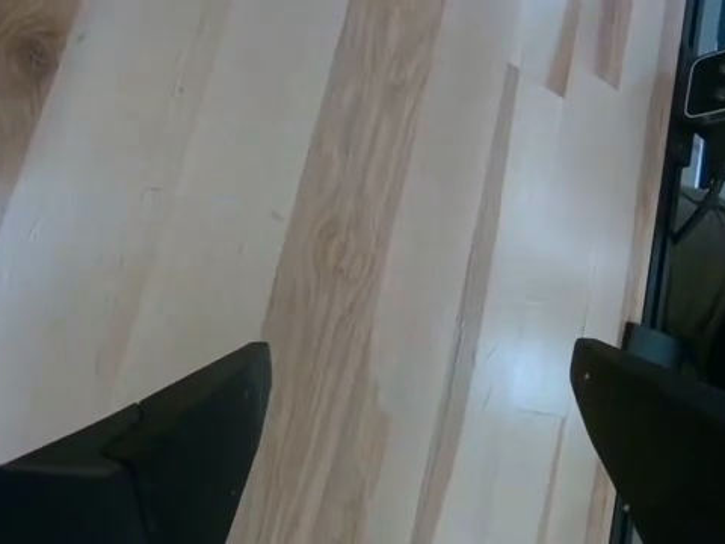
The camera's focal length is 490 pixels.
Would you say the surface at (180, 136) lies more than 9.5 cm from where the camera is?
yes
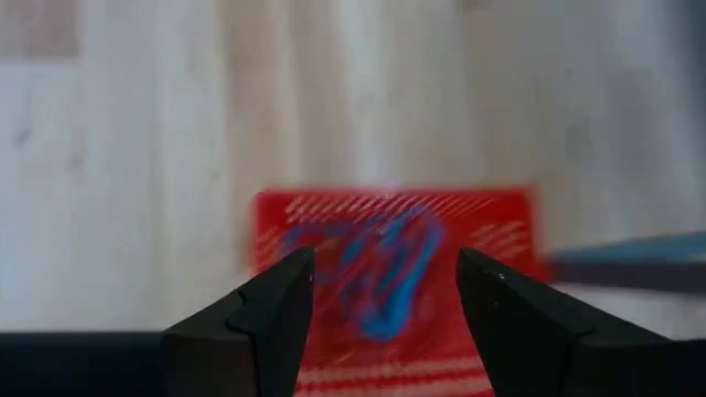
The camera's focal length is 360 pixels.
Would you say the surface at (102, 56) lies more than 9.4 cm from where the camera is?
yes
